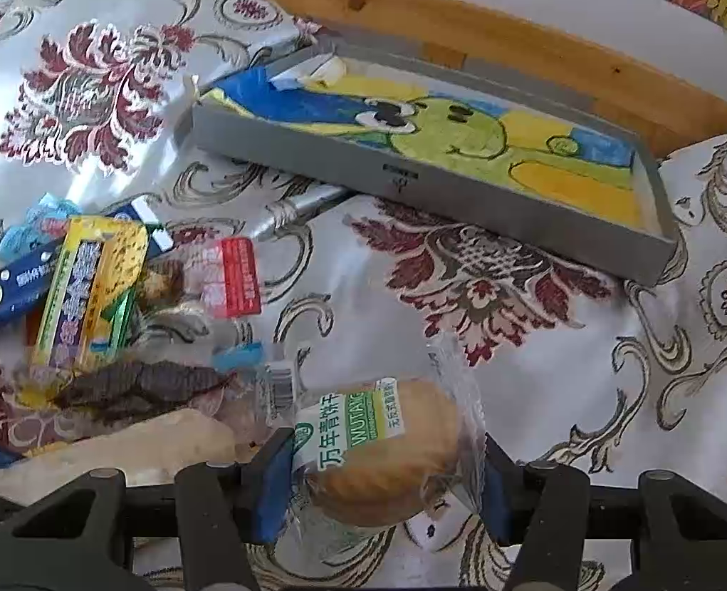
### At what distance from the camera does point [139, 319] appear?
26.9cm

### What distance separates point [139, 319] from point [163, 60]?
26.2cm

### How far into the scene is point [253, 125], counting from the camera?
35.3cm

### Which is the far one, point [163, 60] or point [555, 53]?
point [555, 53]

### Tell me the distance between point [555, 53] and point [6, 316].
52.6cm

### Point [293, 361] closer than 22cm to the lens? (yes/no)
no

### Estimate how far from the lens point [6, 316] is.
24.7cm

